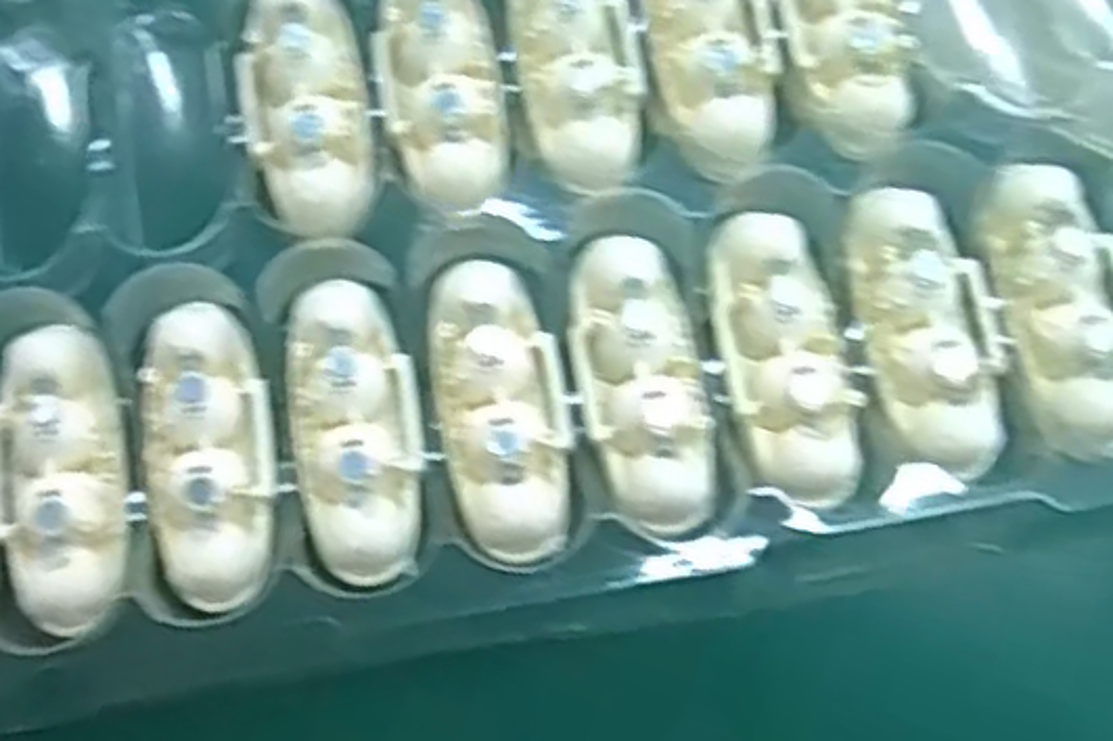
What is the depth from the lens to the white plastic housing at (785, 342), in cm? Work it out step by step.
Edge pixels: (738, 213), (830, 508)
Actual size across the line of sight: about 6.5 cm
Size in pixels = sqrt((830 - 738)^2 + (508 - 213)^2) = 309 px
Focal length: about 1230 px
Depth = focal length * actual size / size in pixels = 1230 * 6.5 / 309 = 25.9 cm
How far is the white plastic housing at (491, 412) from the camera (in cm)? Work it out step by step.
Edge pixels: (472, 258), (528, 564)
Actual size across the line of sight: about 6.5 cm
Size in pixels = sqrt((528 - 472)^2 + (564 - 258)^2) = 311 px
Depth = focal length * actual size / size in pixels = 1230 * 6.5 / 311 = 25.7 cm
